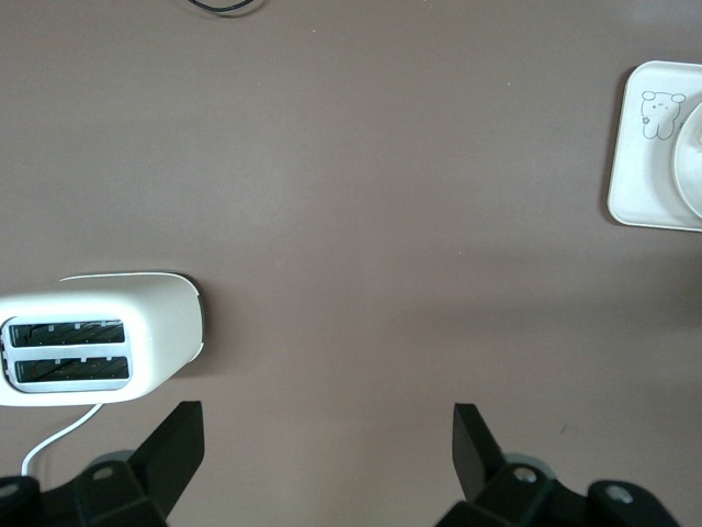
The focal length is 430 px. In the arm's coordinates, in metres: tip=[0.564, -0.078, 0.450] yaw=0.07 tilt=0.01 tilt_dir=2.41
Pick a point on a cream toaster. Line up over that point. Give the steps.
Cream toaster: at (99, 342)
Spot straight below the gripper: (350, 287)
Offset right in the image ≈ -0.285 m
Offset up in the image ≈ -0.040 m
Image right, in the arm's axes = (cos(yaw), sin(yaw)) = (cos(0.07), sin(0.07)) = (0.998, 0.070)
Image up, in the arm's axes = (-sin(yaw), cos(yaw)) = (-0.070, 0.998)
Move = offset right · image right + offset up · image up = -0.285 · (0.998, 0.070) + (-0.040) · (-0.070, 0.998) = (-0.282, -0.060) m
Goal = tip + move = (0.564, -0.078) + (-0.282, -0.060) = (0.282, -0.138) m
Distance to move = √((-0.282)² + (-0.060)²) = 0.288 m
Lined up already (within 0.02 m)? 0.288 ≥ 0.02, so no
